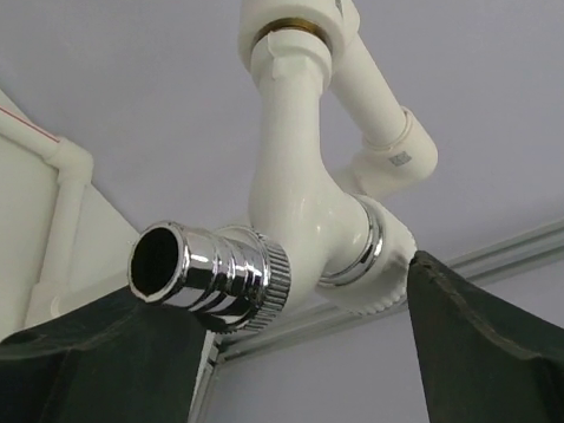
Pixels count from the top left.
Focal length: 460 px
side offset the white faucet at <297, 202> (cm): 0.2 to the left
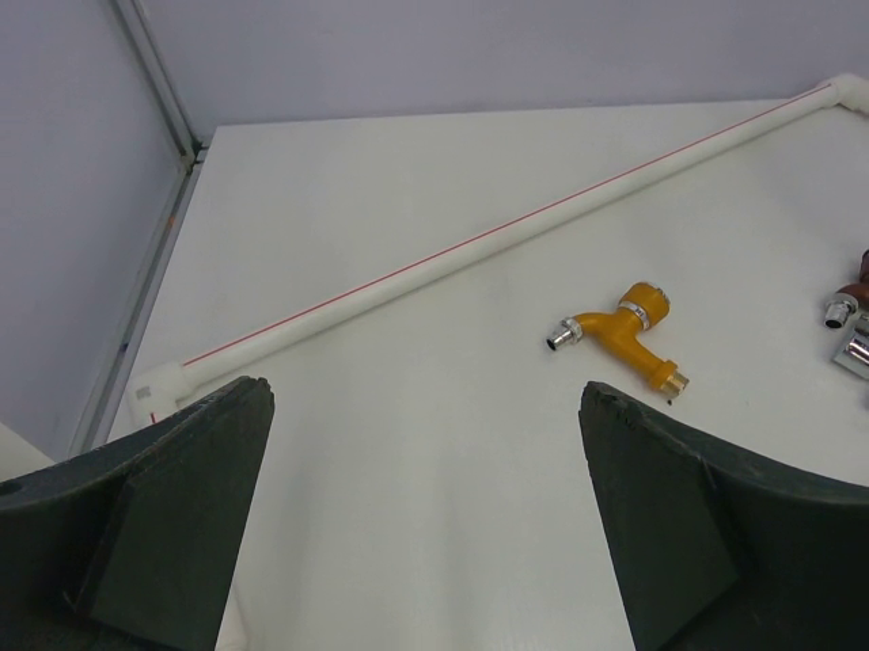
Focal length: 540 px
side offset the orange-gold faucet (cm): 16.2 to the right
